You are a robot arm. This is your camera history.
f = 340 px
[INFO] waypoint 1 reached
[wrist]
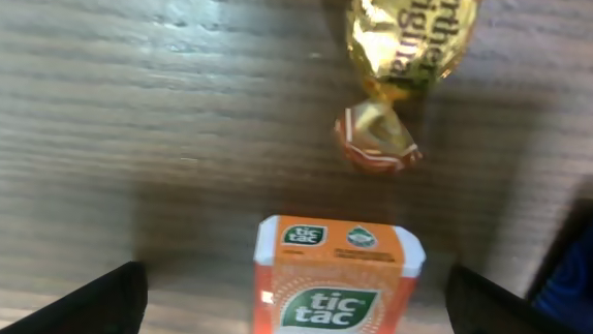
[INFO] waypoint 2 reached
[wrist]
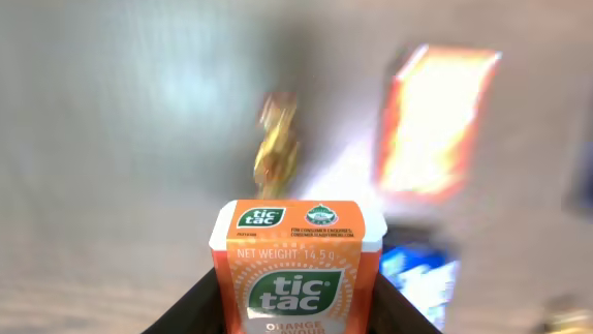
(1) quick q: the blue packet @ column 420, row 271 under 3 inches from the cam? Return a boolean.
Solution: False
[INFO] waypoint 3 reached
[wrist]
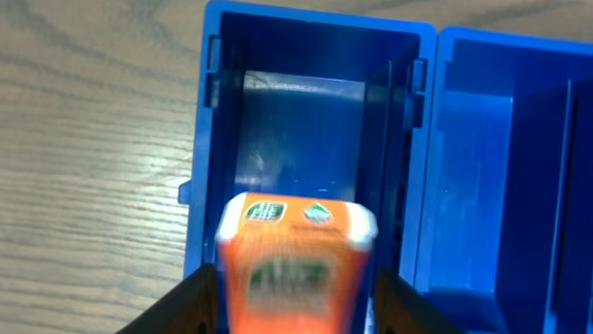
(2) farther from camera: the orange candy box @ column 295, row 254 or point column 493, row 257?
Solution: Point column 493, row 257.
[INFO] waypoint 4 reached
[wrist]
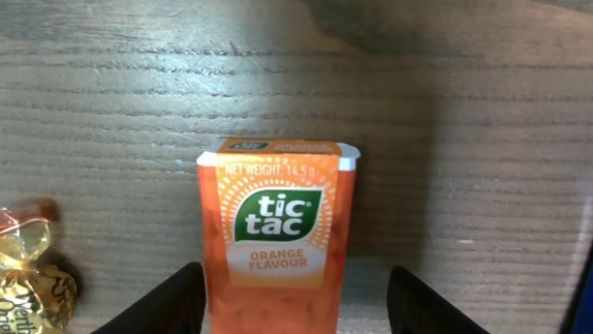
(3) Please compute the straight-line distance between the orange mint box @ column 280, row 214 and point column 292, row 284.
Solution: ~0.8 inches.
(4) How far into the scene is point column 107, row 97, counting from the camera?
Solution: ~3.3 inches.
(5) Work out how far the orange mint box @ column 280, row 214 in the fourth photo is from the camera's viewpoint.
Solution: ~3.1 inches.
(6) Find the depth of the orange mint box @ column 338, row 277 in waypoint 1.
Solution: ~3.0 inches.
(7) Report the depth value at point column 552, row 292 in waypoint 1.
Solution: ~3.7 inches.
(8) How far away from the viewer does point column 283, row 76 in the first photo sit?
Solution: ~2.7 inches.
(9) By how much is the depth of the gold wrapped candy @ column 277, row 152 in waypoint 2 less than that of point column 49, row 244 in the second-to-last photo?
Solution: 2.4 inches.
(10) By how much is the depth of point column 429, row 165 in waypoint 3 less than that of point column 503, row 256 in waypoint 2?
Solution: 1.6 inches.
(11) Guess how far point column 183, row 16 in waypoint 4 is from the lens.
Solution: ~3.1 inches.
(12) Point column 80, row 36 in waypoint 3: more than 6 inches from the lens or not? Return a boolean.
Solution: True
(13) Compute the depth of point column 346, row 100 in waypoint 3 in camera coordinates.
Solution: ~8.8 inches.
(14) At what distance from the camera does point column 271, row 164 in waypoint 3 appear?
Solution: ~8.6 inches.
